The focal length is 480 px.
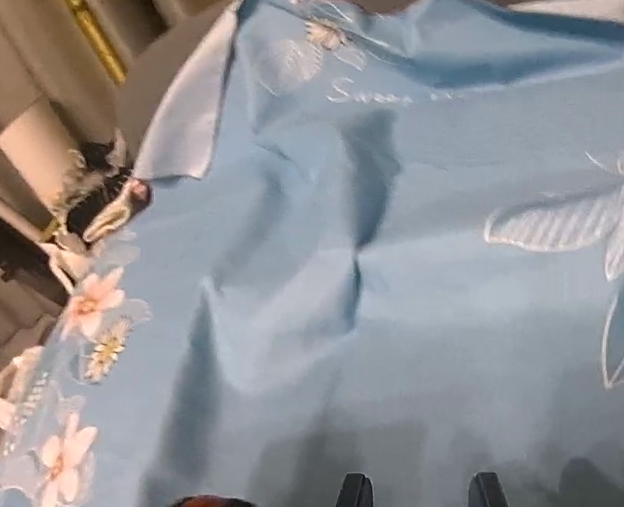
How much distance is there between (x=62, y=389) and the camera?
410mm

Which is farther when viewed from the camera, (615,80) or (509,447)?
(615,80)

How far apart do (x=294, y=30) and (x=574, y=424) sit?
0.505m

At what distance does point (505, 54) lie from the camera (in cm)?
43.7

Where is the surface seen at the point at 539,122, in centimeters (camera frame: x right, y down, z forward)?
(18.2, -11.9, 36.3)

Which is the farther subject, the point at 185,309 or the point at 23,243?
the point at 23,243

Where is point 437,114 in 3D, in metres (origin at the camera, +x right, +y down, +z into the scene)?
(0.116, -0.142, 0.454)

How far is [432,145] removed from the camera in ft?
1.308

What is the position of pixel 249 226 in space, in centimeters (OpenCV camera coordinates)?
(-5.1, -2.3, 39.5)

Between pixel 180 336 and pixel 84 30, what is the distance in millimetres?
1010

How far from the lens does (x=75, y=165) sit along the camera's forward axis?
754 mm

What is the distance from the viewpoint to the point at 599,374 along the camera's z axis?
18.2 centimetres

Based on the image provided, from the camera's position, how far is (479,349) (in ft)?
0.747

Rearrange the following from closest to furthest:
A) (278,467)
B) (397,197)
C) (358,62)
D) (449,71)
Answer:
(278,467) → (397,197) → (449,71) → (358,62)

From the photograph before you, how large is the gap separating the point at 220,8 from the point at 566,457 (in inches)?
26.84

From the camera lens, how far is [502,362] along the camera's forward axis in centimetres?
21.5

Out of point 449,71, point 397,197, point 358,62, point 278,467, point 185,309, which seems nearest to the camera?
point 278,467

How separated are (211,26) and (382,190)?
16.62 inches

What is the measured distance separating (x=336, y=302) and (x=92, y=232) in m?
0.550

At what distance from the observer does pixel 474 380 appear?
0.215 meters

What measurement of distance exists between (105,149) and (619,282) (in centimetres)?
76.7

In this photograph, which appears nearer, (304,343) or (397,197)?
(304,343)

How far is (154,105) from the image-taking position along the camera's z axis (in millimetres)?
646
